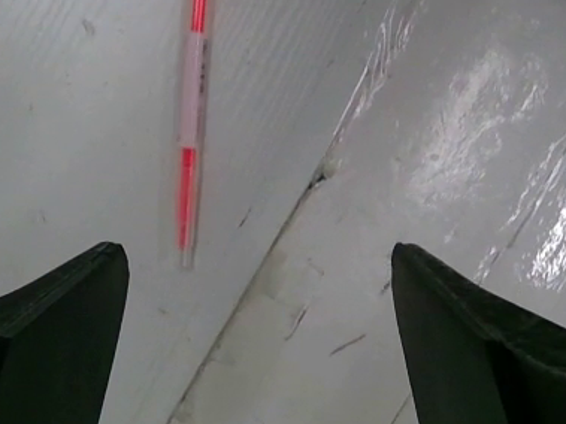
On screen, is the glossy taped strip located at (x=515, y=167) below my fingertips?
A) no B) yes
A) no

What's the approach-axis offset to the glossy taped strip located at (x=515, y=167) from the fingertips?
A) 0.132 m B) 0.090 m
B) 0.090 m

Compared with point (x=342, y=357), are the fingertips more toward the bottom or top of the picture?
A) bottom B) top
B) top

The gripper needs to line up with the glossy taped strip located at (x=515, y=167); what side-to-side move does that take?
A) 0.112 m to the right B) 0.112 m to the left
A) 0.112 m to the right

